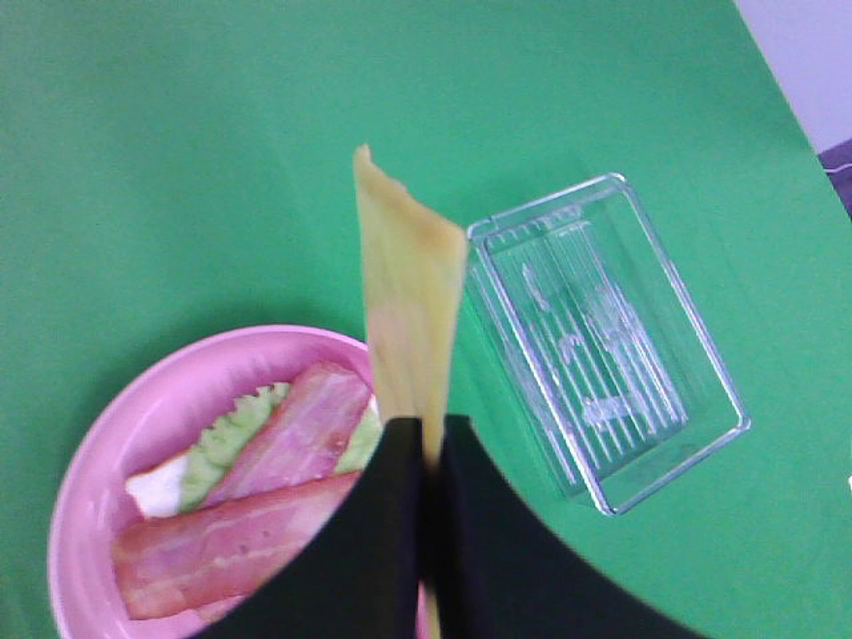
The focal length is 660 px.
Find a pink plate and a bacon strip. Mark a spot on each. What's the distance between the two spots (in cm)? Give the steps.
Pink plate: at (157, 416), depth ≈ 34.6 cm
Bacon strip: at (300, 445), depth ≈ 34.8 cm
Offset in the image plane ≈ 7.6 cm
Depth offset = 34.8 - 34.6 = 0.2 cm
Straight-line distance = sqrt(offset in the image plane^2 + depth offset^2) = sqrt(7.6^2 + 0.2^2) = 7.6 cm
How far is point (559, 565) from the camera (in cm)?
7.2
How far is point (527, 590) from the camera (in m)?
0.067
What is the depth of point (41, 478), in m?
0.332
